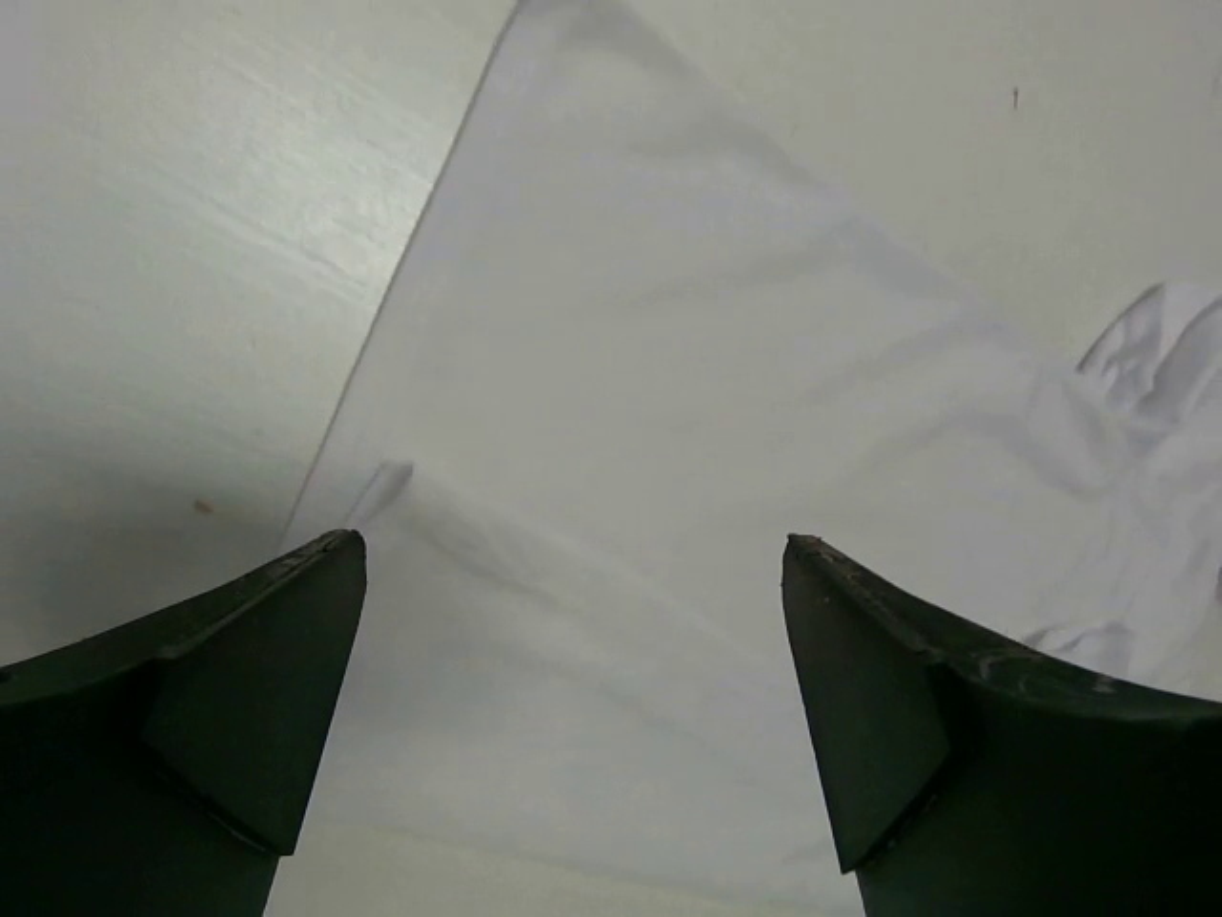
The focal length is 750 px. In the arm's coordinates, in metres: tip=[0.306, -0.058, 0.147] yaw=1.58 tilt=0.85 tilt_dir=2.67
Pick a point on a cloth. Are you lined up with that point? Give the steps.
Cloth: pixel (652, 358)
Spot straight below the gripper: (407, 459)
Error right in the image ≈ 0.099 m
Error up in the image ≈ 0.035 m
Image right, in the arm's axes = (cos(yaw), sin(yaw)) = (cos(1.58), sin(1.58)) = (-0.009, 1.000)
Image up, in the arm's axes = (-sin(yaw), cos(yaw)) = (-1.000, -0.009)
Move = error right * image right + error up * image up = 0.099 * (-0.009, 1.000) + 0.035 * (-1.000, -0.009) = (-0.036, 0.099) m
New position = tip + move = (0.306, -0.058) + (-0.036, 0.099) = (0.270, 0.041) m
Length of the move = sqrt((-0.036)^2 + 0.099^2) = 0.105 m
Lined up (within 0.02 m)? 0.105 >= 0.02, so no
